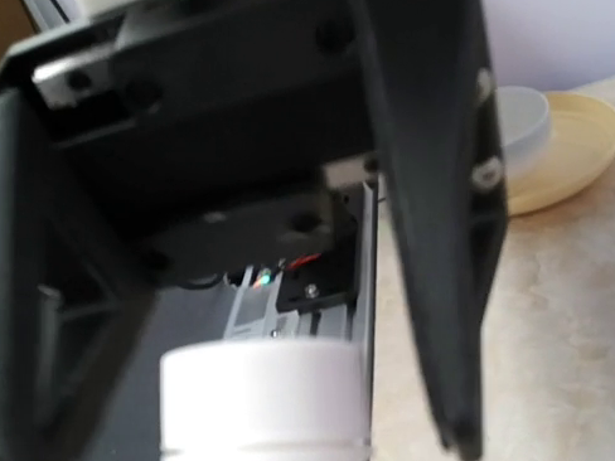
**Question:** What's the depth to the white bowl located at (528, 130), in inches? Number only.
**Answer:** 20.5

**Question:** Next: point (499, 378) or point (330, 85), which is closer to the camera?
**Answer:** point (330, 85)

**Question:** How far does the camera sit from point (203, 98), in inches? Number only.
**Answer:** 5.0

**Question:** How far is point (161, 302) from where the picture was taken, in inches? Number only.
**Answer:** 24.6

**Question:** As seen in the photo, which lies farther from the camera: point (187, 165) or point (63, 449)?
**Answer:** point (187, 165)

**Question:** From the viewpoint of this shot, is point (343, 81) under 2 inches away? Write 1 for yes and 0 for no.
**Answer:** 0

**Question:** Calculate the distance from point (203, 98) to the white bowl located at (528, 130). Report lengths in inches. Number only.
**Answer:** 17.7

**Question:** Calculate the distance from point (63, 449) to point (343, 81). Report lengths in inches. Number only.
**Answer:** 3.5

